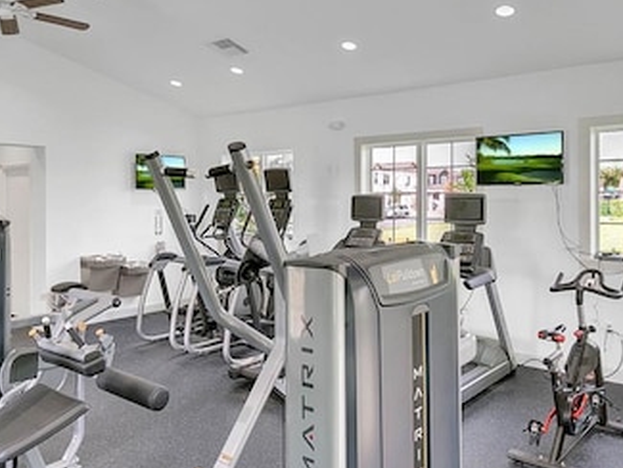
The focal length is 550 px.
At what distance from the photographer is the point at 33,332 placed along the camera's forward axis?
2753 millimetres

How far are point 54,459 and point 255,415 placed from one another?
1.94 m

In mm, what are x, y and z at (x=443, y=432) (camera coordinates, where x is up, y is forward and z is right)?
(-522, 1487, 350)

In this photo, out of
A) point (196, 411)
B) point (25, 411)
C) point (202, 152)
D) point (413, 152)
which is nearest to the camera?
point (25, 411)

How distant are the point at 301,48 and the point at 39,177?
11.6ft

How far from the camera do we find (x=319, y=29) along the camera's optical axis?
182 inches

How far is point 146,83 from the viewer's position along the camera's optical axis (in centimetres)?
679

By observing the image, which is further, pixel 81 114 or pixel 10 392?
pixel 81 114

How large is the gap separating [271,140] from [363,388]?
6005mm

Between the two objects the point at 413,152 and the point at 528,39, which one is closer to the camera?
the point at 528,39

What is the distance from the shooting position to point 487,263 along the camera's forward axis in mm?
4431

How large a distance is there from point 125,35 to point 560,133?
4.30m

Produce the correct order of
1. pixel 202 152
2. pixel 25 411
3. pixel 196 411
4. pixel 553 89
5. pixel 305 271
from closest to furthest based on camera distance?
1. pixel 305 271
2. pixel 25 411
3. pixel 196 411
4. pixel 553 89
5. pixel 202 152

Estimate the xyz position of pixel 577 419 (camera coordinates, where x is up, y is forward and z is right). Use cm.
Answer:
(-110, 336, 159)

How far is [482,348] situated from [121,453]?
312cm

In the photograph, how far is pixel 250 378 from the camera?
4.61m

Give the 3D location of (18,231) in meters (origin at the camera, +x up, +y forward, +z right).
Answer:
(0.05, 6.90, -3.73)

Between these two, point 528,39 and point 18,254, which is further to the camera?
point 18,254

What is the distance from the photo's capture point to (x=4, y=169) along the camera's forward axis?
7059mm

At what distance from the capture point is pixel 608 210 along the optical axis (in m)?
4.72

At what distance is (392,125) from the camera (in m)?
5.91

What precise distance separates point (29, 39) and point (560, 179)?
18.7 feet

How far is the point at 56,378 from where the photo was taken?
3.15 meters
